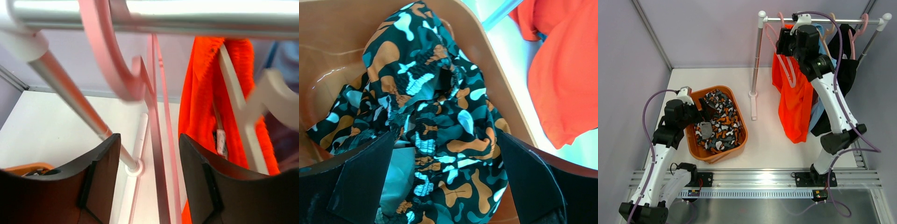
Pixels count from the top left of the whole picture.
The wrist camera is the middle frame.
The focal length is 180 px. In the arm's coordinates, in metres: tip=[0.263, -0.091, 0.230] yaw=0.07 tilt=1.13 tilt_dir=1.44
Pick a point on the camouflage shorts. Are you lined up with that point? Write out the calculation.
Camouflage shorts: at (438, 126)
Spot straight below the gripper: (415, 143)
Offset right in the picture ≈ 0.029 m
Offset up in the picture ≈ 0.024 m
Picture right, in the arm's axes = (cos(yaw), sin(yaw)) = (cos(0.07), sin(0.07)) = (0.998, 0.070)
Picture up, in the arm's axes = (-sin(yaw), cos(yaw)) = (-0.070, 0.998)
Move = offset right * picture right + offset up * picture up = 0.029 * (0.998, 0.070) + 0.024 * (-0.070, 0.998) = (0.027, 0.026) m
New position = tip + move = (0.263, -0.091) + (0.027, 0.026) = (0.290, -0.065) m
Distance to move = sqrt(0.027^2 + 0.026^2) = 0.037 m
Lined up (within 0.02 m)? 0.037 >= 0.02, so no
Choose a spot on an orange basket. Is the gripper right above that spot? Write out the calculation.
Orange basket: at (345, 37)
Spot straight below the gripper: (415, 143)
Offset right in the picture ≈ -0.100 m
Offset up in the picture ≈ 0.136 m
Picture right, in the arm's axes = (cos(yaw), sin(yaw)) = (cos(0.07), sin(0.07)) = (0.998, 0.070)
Picture up, in the arm's axes = (-sin(yaw), cos(yaw)) = (-0.070, 0.998)
Move = offset right * picture right + offset up * picture up = -0.100 * (0.998, 0.070) + 0.136 * (-0.070, 0.998) = (-0.109, 0.129) m
New position = tip + move = (0.263, -0.091) + (-0.109, 0.129) = (0.154, 0.038) m
Distance to move = sqrt((-0.109)^2 + 0.129^2) = 0.169 m
Lined up (within 0.02 m)? 0.169 >= 0.02, so no
